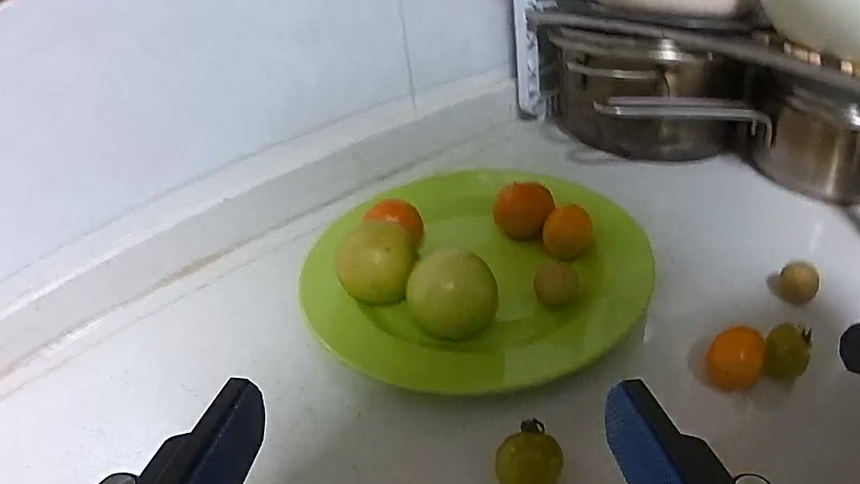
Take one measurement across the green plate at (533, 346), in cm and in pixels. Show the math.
Actual size ~ 21.5 cm
Edge pixels: (301, 296), (653, 267)
Apparent size = sqrt((653 - 301)**2 + (296 - 267)**2) = 353 px
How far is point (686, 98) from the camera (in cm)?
38.4
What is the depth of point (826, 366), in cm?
22.0
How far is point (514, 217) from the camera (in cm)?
33.4
